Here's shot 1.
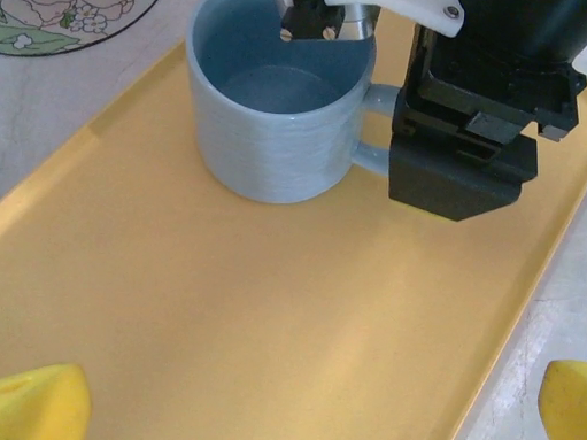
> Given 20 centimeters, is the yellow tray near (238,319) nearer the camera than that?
no
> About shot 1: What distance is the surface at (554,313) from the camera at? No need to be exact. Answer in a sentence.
The scene depth at the surface at (554,313) is 26 centimeters.
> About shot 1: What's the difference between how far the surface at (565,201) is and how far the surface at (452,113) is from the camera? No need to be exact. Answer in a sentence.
Subtracting the depth of the surface at (452,113) from that of the surface at (565,201) gives 10 centimeters.
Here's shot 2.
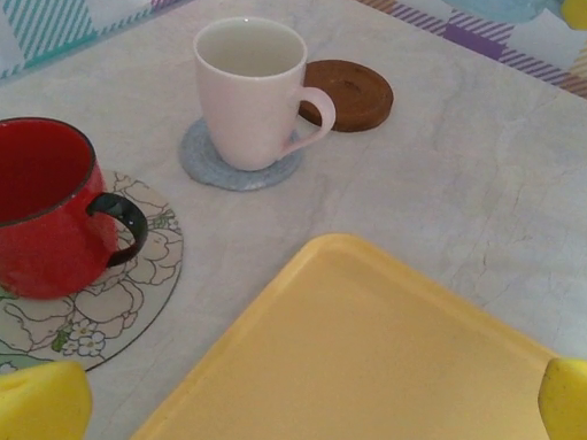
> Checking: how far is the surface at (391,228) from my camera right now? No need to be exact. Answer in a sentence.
The surface at (391,228) appears at a camera distance of 37 centimeters.
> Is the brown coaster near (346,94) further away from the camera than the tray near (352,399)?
yes
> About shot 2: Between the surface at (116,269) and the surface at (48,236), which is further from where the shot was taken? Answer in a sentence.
Of the surface at (48,236) and the surface at (116,269), the camera is farther from the surface at (116,269).
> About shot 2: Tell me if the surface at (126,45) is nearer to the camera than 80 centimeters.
yes
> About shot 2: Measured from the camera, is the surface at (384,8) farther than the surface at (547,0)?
yes
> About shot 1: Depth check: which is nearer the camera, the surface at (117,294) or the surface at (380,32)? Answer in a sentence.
Checking the surface at (117,294) against the surface at (380,32), the one with less depth is the surface at (117,294).
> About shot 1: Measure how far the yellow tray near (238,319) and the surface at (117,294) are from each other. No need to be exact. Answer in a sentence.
distance from the yellow tray near (238,319) to the surface at (117,294) is roughly 7 centimeters
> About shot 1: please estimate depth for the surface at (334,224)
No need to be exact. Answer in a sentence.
Relative to the camera, the surface at (334,224) sits at a depth of 27 centimeters.
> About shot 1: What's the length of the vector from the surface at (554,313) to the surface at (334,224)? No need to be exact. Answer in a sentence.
From the surface at (554,313) to the surface at (334,224) it is 14 centimeters.
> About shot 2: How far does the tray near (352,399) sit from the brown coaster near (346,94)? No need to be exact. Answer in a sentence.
distance from the brown coaster near (346,94) to the tray near (352,399) is roughly 31 centimeters
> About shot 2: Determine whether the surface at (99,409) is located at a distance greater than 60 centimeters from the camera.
no
